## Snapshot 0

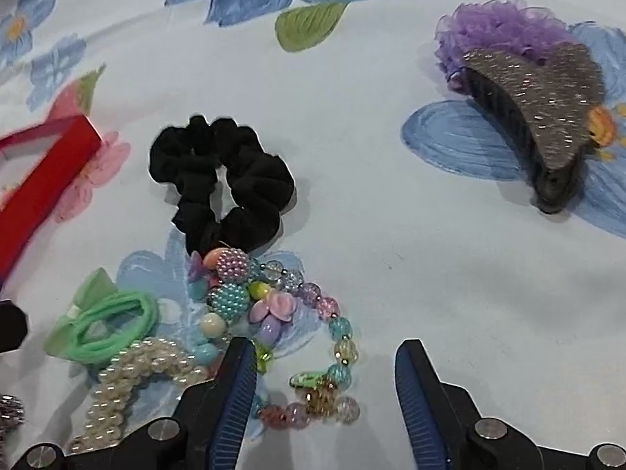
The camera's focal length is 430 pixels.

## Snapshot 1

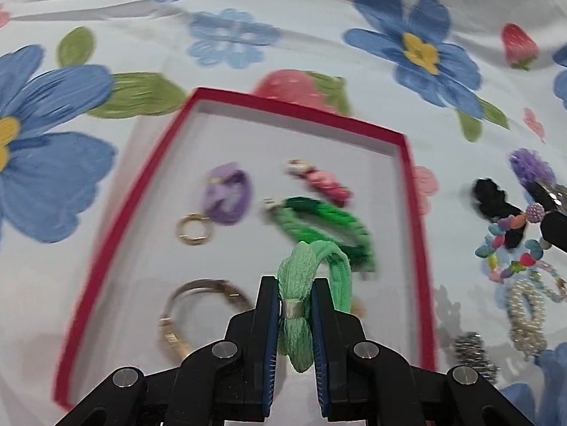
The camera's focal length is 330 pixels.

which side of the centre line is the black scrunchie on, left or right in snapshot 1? right
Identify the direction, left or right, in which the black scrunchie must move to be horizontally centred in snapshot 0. right
